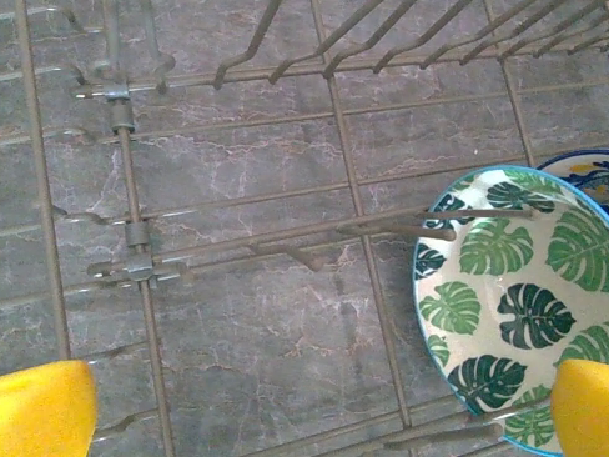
If this photo were rotated 90 degrees clockwise, would the dish rack located at (x=95, y=43) end up nearer the bottom or top?
A. bottom
B. top
B
To slide the dish rack located at (x=95, y=43) away from the centre of the photo, which side of it should you push on, right or left?
A. left
B. right
B
If the leaf-patterned bowl located at (x=524, y=295) gets towed away from the middle of the image, which side goes first, left or right?
A. left
B. right
B
